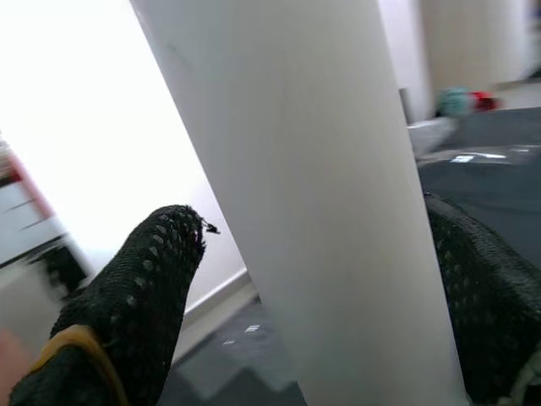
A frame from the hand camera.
What distance separates pixel (492,237) from the camera? Depth: 2.6in.
Let me check the distance from pixel (407,250) to pixel (160,356). It's about 2.0in.
Can you tell how far pixel (365,379) is from the camera? Somewhere near 2.4in.
